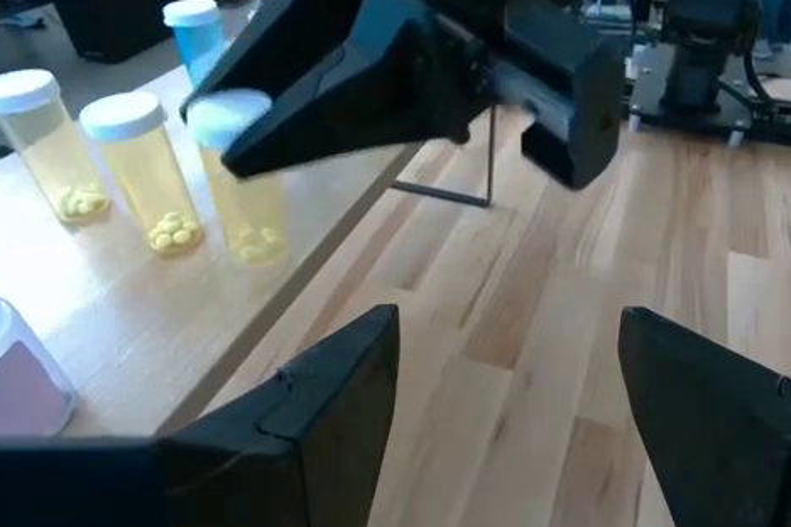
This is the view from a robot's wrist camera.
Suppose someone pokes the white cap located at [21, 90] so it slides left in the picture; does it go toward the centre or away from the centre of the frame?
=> away from the centre
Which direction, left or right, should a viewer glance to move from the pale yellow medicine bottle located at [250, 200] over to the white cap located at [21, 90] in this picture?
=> left
